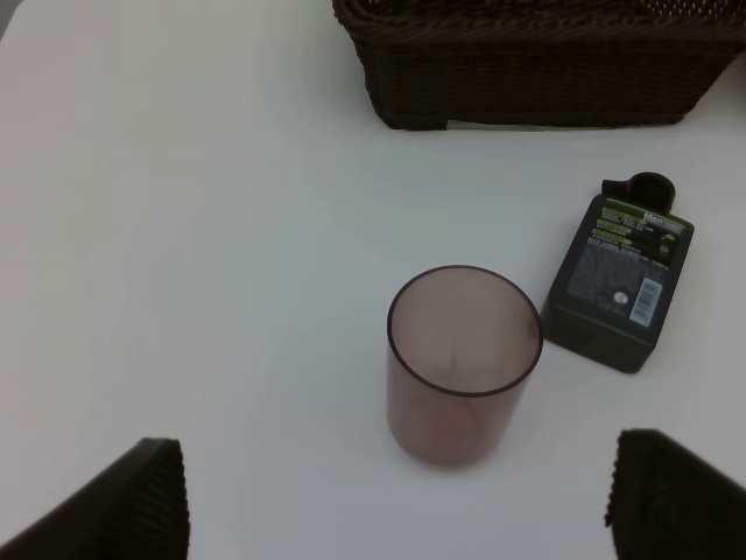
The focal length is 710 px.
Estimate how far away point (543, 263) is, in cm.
44.3
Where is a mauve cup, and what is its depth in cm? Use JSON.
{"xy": [464, 362], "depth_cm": 36.5}
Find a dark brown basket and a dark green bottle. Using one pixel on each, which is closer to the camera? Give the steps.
Dark brown basket: pixel (536, 83), depth ≈ 46.7 cm
Dark green bottle: pixel (618, 280), depth ≈ 39.6 cm
Comparison: 39.6 < 46.7
Answer: dark green bottle
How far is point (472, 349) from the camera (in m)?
0.35
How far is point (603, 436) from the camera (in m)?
0.37
